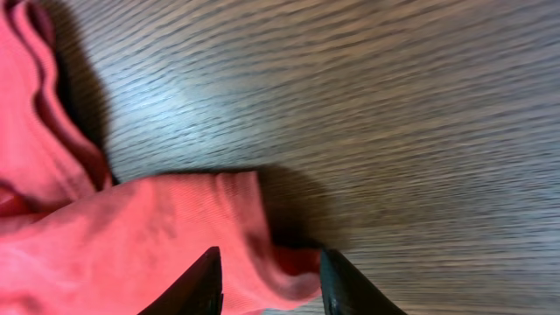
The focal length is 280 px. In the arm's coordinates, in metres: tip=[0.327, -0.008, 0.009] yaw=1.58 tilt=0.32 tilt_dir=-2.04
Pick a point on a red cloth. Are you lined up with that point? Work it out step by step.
Red cloth: at (101, 241)
Where the gripper would land: (292, 227)
Gap right in the image: about -0.096 m
Gap up in the image: about -0.021 m
Image right, in the arm's axes = (cos(yaw), sin(yaw)) = (cos(1.58), sin(1.58)) = (-0.009, 1.000)
Image up, in the arm's axes = (-sin(yaw), cos(yaw)) = (-1.000, -0.009)
Move = gap right * image right + gap up * image up = -0.096 * (-0.009, 1.000) + (-0.021) * (-1.000, -0.009) = (0.022, -0.096) m
Goal = tip + move = (0.327, -0.008) + (0.022, -0.096) = (0.349, -0.104) m
Distance to move = sqrt(0.022^2 + (-0.096)^2) = 0.098 m
Lined up (within 0.02 m)? 0.098 >= 0.02, so no
